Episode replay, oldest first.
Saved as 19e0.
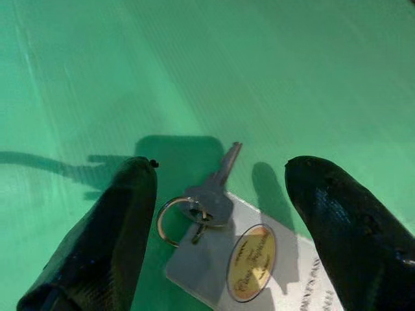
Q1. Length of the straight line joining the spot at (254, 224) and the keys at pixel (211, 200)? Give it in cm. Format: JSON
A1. {"estimate_cm": 2.3}

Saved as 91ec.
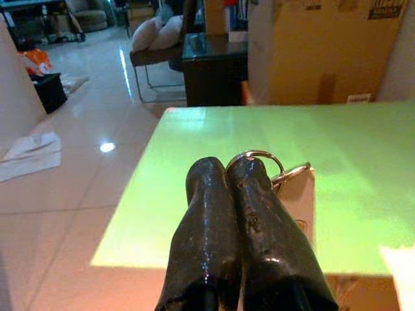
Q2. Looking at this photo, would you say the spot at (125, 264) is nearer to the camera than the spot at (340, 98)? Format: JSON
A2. {"estimate": true}

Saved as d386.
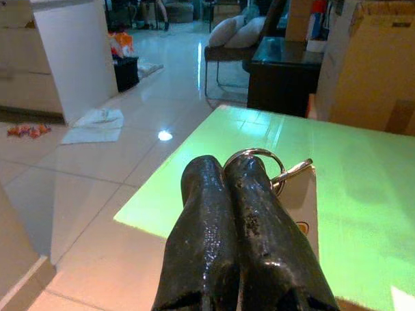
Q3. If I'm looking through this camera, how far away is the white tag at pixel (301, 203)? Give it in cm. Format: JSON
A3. {"estimate_cm": 11.5}

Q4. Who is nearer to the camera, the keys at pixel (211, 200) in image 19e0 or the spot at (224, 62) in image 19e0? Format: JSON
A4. {"estimate": "keys at pixel (211, 200) in image 19e0"}

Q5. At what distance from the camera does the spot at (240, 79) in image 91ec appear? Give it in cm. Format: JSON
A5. {"estimate_cm": 102.6}

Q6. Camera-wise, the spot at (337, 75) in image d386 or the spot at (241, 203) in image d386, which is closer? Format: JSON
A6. {"estimate": "spot at (241, 203) in image d386"}

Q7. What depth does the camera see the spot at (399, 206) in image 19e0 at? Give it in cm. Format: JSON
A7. {"estimate_cm": 14.2}

